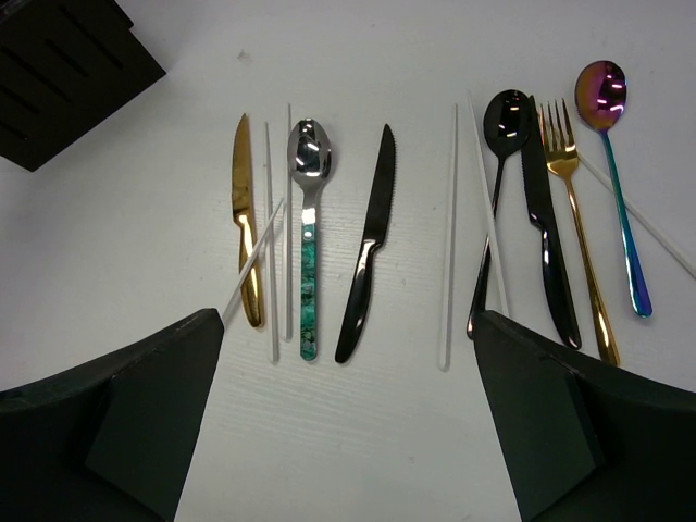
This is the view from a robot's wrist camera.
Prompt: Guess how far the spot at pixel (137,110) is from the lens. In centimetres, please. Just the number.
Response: 46.5

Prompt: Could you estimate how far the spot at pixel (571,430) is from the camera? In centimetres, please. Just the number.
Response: 8.3

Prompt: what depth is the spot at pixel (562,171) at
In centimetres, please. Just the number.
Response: 34.1

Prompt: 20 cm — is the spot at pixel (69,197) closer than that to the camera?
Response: no

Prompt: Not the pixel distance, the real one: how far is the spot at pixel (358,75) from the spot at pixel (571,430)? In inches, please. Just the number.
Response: 15.6

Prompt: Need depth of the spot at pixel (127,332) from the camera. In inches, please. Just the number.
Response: 15.2

